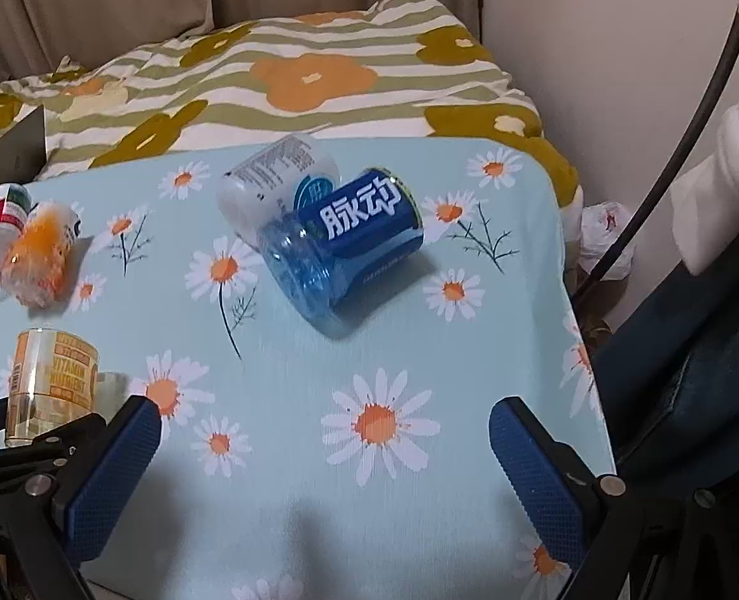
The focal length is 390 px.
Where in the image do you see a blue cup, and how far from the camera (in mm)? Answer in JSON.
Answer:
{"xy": [344, 248], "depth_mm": 210}

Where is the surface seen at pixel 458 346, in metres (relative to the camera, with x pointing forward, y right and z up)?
(0.235, 0.055, -0.028)

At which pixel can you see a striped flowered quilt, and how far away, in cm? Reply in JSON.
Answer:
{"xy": [296, 74], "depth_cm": 79.3}

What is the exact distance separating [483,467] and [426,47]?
0.983 metres

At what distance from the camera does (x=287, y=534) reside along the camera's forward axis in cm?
17.5

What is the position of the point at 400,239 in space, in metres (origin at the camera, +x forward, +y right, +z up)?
(0.230, 0.019, 0.035)

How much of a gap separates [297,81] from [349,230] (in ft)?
2.434

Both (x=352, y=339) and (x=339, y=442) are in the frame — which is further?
(x=352, y=339)

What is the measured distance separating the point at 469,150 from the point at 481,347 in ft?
0.667

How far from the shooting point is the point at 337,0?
1.146 m

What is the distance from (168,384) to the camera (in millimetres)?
222

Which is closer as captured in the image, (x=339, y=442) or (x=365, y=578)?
(x=365, y=578)

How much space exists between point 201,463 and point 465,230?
240 millimetres

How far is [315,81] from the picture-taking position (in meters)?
0.778

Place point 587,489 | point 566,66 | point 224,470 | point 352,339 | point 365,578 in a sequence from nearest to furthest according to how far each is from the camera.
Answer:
point 587,489 → point 365,578 → point 224,470 → point 352,339 → point 566,66

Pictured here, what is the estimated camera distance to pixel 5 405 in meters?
0.155

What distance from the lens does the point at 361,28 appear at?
3.181ft

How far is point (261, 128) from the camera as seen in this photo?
661mm

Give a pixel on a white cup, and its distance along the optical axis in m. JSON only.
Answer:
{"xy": [277, 188], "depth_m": 0.243}

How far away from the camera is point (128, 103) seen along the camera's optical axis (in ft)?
2.724
